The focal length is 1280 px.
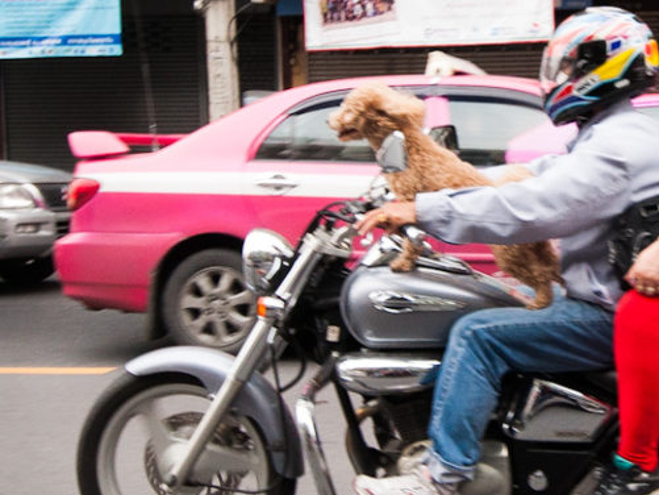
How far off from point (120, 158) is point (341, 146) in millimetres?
1370

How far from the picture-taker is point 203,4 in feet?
50.6

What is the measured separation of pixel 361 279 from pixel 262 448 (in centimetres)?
62

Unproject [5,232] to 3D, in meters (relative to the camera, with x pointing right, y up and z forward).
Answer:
(-2.51, 0.12, 10.12)

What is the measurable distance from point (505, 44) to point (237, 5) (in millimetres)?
3582

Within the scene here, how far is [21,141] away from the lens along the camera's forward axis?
18.3m

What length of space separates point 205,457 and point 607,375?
1.22 meters

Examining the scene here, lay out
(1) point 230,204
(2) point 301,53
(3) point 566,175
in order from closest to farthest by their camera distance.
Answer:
(3) point 566,175, (1) point 230,204, (2) point 301,53

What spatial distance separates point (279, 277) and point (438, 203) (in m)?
0.55

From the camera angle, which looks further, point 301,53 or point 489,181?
point 301,53

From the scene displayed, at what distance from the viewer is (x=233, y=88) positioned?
15.4m

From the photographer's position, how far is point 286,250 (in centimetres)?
364

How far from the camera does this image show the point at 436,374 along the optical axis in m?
3.51

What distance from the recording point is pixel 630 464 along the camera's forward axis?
343cm

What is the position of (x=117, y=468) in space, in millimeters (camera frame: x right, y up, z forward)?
(-636, -663, 3890)

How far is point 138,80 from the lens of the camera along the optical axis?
17944 millimetres

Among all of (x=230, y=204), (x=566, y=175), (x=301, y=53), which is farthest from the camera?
(x=301, y=53)

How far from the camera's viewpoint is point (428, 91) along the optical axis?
7.21 m

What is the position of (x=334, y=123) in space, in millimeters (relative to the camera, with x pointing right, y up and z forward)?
(16, 367, 3789)

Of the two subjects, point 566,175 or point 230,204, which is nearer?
point 566,175

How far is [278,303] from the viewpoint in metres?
3.59

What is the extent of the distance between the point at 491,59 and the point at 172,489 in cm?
1353

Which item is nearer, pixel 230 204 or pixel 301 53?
pixel 230 204
